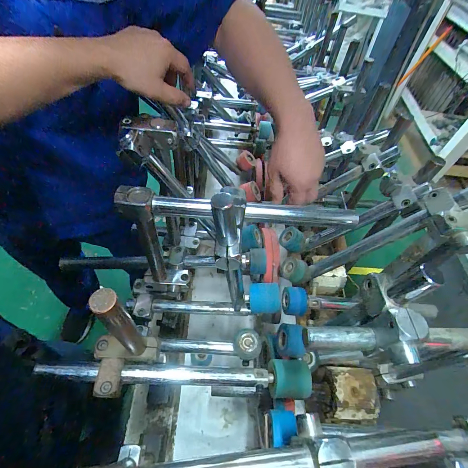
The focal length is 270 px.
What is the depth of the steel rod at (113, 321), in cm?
30.4
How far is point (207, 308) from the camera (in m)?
0.50
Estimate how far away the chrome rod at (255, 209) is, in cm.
33.4
